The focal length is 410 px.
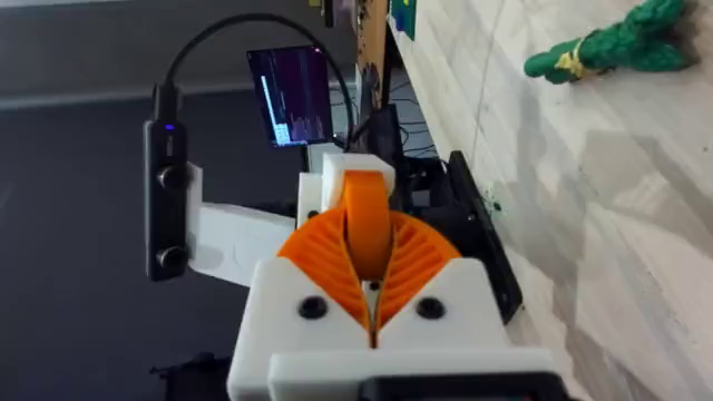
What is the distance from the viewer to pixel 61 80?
74.77 inches

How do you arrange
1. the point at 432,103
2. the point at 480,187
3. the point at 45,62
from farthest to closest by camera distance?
1. the point at 45,62
2. the point at 432,103
3. the point at 480,187

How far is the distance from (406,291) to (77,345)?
176.5 cm

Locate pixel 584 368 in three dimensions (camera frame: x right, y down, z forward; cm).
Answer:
(15.9, 12.4, 29.1)

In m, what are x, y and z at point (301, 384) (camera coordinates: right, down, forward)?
(-0.015, 0.047, 0.101)

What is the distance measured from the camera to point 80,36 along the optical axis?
71.57 inches

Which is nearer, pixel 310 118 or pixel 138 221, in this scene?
pixel 138 221

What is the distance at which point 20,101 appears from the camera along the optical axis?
192.3 cm

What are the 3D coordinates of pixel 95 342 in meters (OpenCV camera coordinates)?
(-0.968, 0.539, 1.478)

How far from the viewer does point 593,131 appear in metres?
0.255

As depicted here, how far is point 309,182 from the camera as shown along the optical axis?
25.6 cm

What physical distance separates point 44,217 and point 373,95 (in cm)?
146.9

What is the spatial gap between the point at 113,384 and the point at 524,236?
1600 mm

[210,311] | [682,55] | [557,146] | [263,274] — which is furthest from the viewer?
[210,311]

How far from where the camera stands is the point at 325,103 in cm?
216.7

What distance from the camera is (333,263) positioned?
163 millimetres

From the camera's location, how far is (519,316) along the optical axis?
385 millimetres

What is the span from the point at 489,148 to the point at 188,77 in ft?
7.151

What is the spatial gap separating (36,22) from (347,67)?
149.8cm

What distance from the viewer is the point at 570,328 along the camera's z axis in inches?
11.91

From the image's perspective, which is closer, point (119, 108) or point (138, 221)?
point (138, 221)

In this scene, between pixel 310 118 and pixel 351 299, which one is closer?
pixel 351 299

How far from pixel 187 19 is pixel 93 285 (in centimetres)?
122.4
